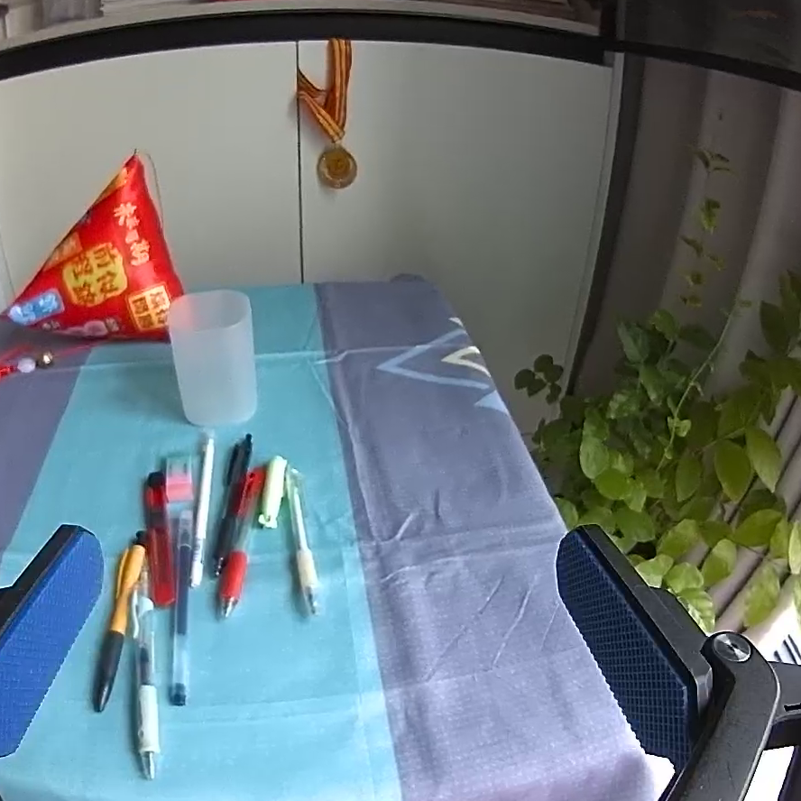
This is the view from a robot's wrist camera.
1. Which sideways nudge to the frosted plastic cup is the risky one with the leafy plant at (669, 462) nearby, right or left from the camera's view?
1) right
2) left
1)
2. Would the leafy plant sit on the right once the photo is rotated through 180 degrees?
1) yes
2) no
2)
